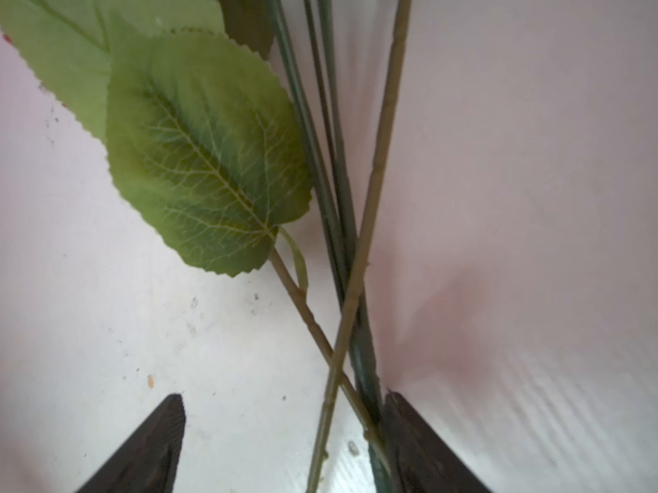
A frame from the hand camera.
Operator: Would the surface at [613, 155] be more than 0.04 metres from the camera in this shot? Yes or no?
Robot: Yes
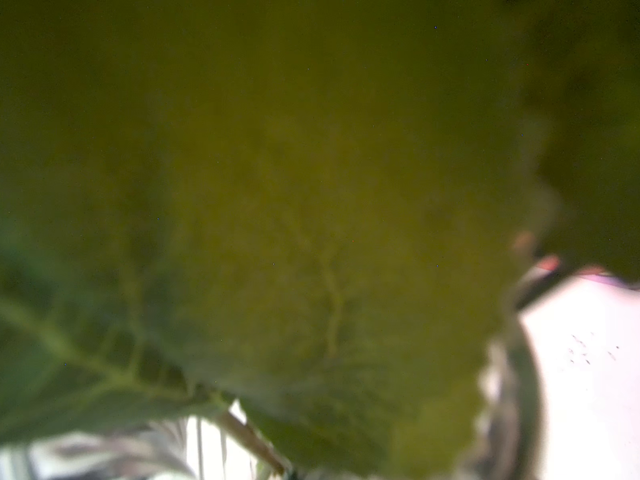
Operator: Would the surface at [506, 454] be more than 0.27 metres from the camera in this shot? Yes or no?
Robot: No
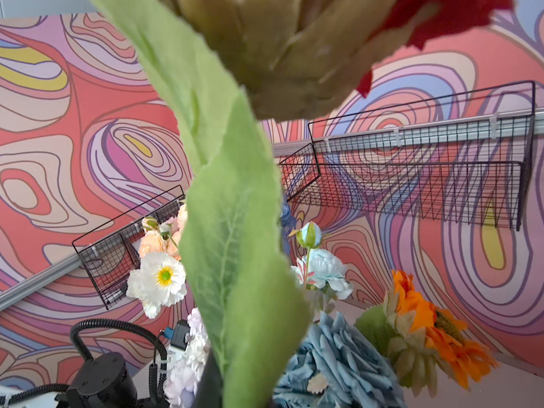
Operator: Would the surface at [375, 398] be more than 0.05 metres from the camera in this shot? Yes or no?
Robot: Yes
